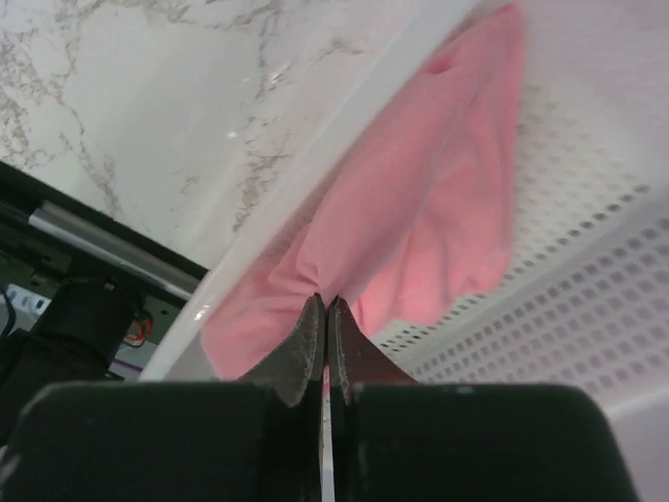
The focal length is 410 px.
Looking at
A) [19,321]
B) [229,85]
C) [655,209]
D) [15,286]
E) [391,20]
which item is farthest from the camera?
[19,321]

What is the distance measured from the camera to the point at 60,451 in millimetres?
31

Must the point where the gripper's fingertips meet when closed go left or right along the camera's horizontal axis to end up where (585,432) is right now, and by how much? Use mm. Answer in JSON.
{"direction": "right", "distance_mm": 22}

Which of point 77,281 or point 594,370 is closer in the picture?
point 594,370

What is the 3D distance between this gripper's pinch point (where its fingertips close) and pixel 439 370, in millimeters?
257

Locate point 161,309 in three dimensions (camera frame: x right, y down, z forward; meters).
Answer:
(-0.153, 0.051, 0.365)

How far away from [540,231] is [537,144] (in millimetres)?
72

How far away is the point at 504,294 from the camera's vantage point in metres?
0.336

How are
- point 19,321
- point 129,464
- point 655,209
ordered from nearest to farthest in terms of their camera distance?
point 129,464, point 655,209, point 19,321

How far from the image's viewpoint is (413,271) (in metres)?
0.238

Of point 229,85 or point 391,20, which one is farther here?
point 229,85

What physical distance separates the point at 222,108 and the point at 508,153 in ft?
0.536

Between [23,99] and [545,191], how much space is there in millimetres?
331

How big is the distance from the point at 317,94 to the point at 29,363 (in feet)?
0.775

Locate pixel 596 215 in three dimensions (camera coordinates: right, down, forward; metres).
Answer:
(0.182, -0.025, 0.279)

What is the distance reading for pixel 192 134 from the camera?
0.253 metres

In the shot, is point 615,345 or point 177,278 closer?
point 615,345

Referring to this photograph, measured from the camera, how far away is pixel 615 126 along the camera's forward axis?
23.5 cm

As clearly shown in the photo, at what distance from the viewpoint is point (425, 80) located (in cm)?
16.8

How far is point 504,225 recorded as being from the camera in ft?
0.783

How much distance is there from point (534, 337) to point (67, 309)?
1.168 feet

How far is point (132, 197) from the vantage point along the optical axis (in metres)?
0.289

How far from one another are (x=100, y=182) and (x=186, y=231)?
0.066 metres

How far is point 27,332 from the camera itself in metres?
0.280

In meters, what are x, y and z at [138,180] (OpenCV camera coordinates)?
(-0.133, -0.049, 0.279)

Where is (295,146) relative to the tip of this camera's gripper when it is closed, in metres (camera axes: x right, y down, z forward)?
(-0.021, -0.087, 0.107)

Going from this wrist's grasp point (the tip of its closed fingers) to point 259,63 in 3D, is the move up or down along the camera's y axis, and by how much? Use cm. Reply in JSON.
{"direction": "up", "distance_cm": 12.4}
